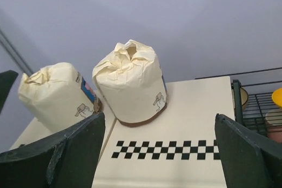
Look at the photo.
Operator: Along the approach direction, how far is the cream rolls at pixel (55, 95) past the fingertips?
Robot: Around 14.4 cm forward.
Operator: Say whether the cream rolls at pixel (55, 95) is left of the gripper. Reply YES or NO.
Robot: YES
